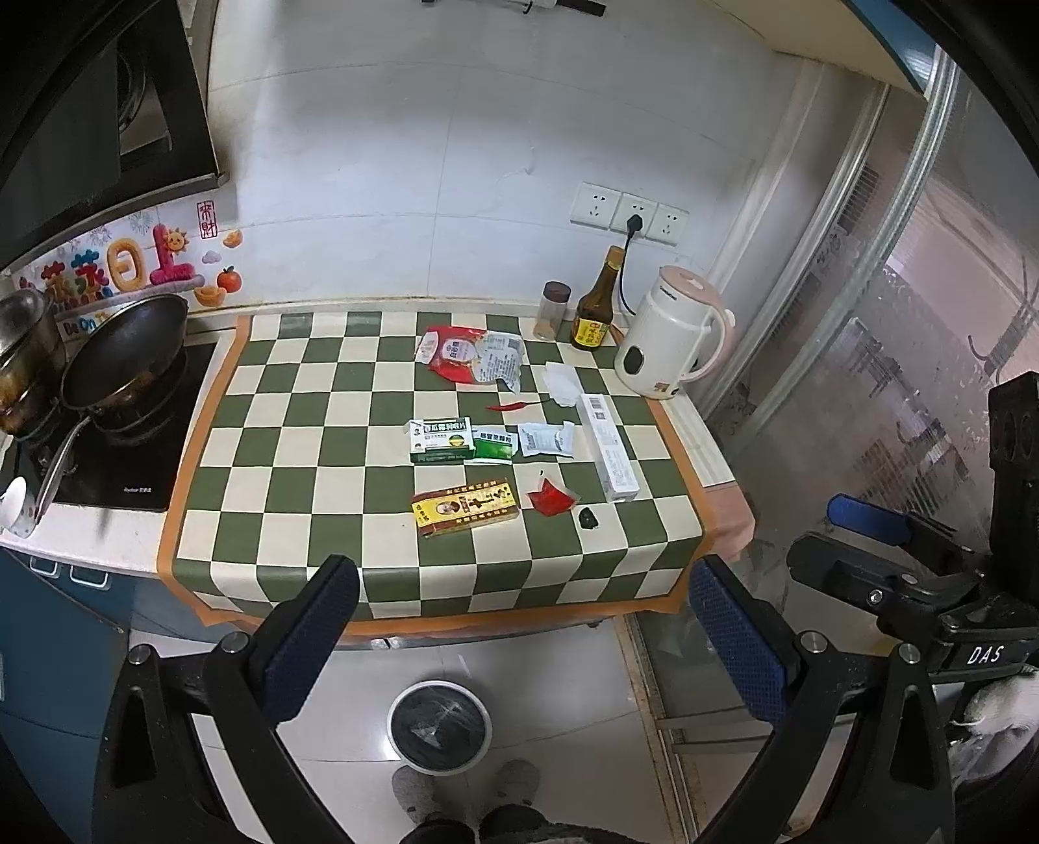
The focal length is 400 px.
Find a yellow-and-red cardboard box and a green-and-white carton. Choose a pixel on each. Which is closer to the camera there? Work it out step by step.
Yellow-and-red cardboard box: pixel (464, 508), depth ≈ 54.3 cm
Green-and-white carton: pixel (442, 439), depth ≈ 60.3 cm
Comparison: 54.3 < 60.3
Closer: yellow-and-red cardboard box
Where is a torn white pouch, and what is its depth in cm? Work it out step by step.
Location: (546, 439)
Opposite edges: (519, 439), (573, 439)
Apparent size = 573 − 519 = 54 px
Physical size ≈ 9.6 cm
Depth = focal length × physical size / apparent size = 400 × 9.6 / 54 = 71.1 cm
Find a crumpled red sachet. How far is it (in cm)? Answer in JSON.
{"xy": [550, 498], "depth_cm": 56.6}
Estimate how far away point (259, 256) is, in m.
0.62
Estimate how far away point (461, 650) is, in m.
1.12
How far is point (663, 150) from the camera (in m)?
0.60
